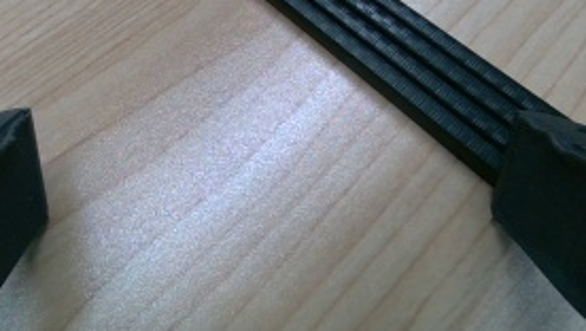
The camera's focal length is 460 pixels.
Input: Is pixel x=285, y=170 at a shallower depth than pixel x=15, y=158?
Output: No
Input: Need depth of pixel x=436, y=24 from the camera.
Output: 117 mm
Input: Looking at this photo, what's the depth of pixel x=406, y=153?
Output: 104 mm
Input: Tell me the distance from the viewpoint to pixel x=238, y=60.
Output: 106 mm
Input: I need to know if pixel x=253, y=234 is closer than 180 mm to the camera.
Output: Yes
